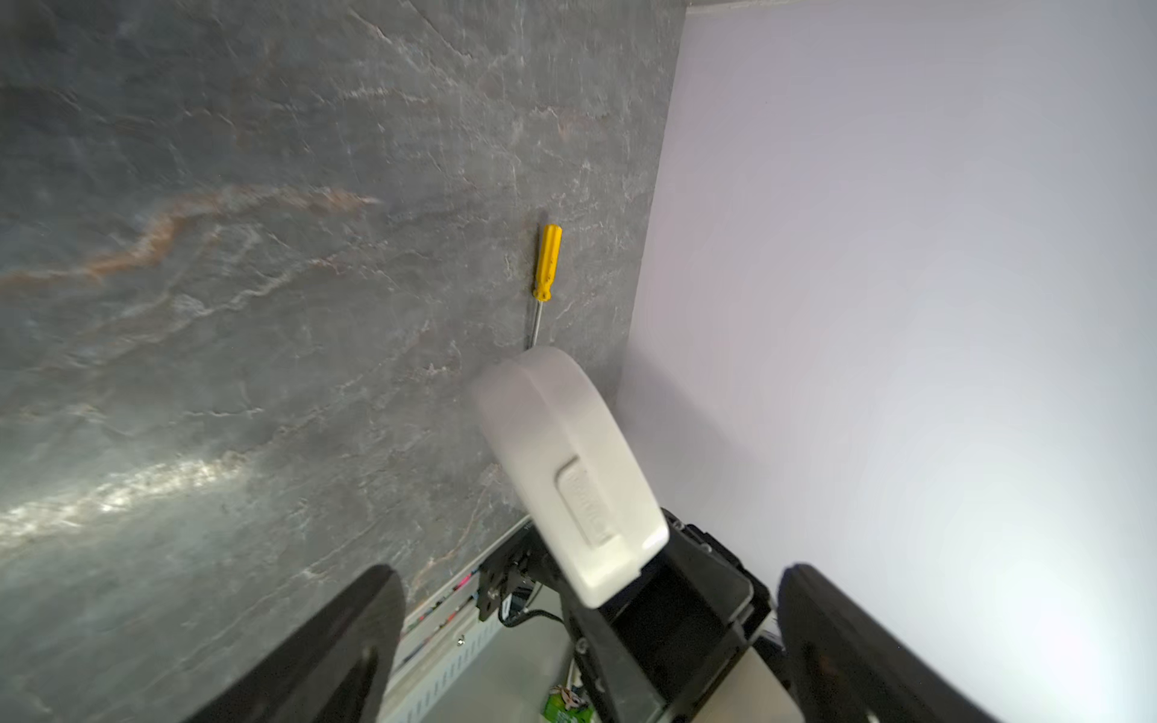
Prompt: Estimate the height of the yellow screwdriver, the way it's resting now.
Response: 19 mm.

